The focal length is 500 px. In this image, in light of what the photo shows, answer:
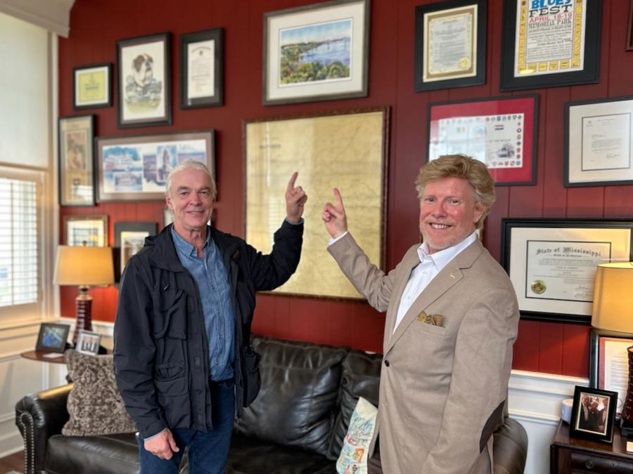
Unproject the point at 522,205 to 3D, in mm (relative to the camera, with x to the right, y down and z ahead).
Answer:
(1059, -163, 2566)

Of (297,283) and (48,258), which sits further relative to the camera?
(48,258)

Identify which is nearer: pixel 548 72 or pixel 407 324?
pixel 407 324

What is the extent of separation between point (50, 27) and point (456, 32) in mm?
3110

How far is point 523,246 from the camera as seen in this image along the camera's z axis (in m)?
2.54

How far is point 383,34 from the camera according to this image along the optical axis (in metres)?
2.88

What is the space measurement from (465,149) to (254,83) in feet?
4.77

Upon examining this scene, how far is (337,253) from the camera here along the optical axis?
81.0 inches

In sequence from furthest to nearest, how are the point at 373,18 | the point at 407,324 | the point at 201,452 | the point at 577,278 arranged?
the point at 373,18
the point at 577,278
the point at 201,452
the point at 407,324

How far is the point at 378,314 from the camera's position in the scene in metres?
2.93

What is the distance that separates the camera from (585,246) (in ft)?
7.87

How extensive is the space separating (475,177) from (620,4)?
59.9 inches

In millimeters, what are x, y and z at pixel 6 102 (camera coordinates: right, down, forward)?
(-2327, -1014, 3746)

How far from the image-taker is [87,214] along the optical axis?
13.1 feet

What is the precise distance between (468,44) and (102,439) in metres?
2.92

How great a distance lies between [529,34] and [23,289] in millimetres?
3923

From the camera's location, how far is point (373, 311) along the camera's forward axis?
9.64 feet

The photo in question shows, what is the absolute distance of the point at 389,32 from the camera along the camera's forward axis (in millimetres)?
2857

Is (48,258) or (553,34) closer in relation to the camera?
(553,34)

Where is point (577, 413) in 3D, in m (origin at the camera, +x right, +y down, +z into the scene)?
(1.16, 0.79, 2.21)

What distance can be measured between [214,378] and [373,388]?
96cm

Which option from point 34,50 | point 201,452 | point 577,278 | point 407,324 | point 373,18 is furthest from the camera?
point 34,50

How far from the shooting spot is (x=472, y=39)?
2648 millimetres
